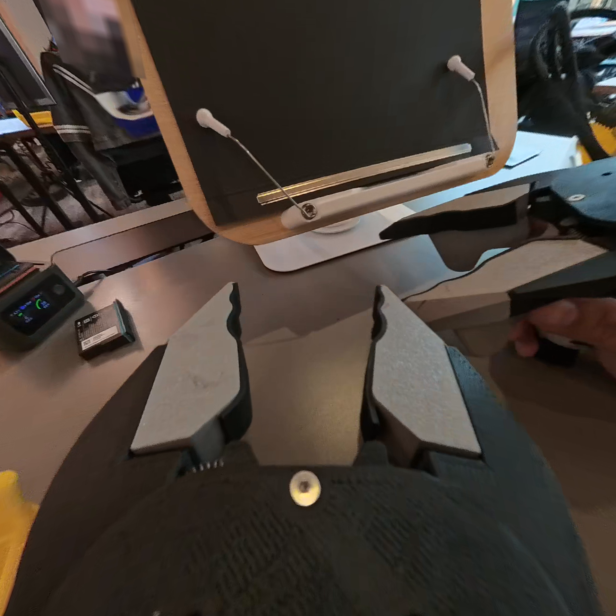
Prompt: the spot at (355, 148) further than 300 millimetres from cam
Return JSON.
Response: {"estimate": false}

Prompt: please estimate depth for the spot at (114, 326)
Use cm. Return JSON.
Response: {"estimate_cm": 23.3}

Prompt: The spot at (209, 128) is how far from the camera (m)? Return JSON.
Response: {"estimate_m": 0.174}

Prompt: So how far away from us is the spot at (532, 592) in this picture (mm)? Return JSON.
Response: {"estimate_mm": 39}

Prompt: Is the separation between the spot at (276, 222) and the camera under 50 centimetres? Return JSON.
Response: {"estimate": true}

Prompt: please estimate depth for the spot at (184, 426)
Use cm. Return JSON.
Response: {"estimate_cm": 6.5}

